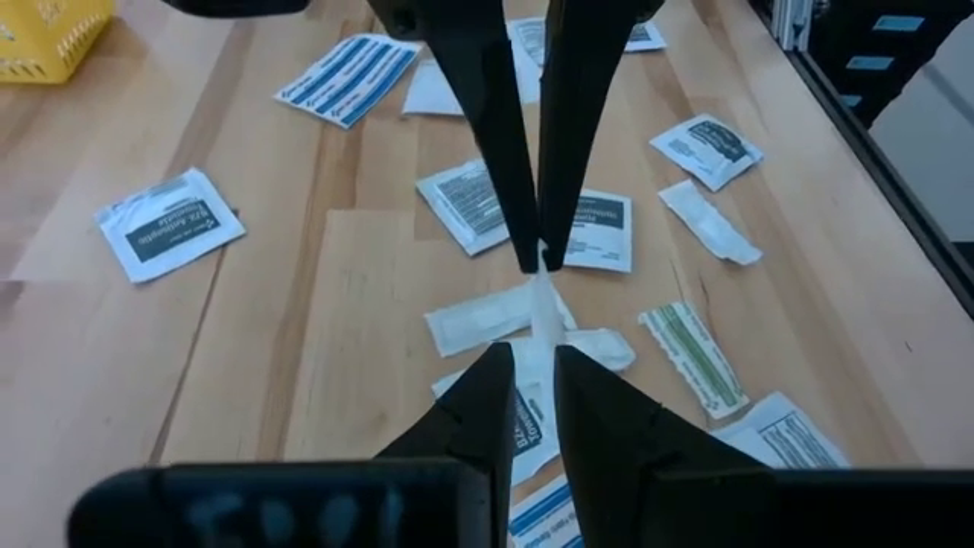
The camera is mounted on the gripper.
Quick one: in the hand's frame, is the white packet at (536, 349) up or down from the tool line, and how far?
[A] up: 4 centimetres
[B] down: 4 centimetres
B
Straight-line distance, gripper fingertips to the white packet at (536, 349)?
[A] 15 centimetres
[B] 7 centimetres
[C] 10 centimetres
C
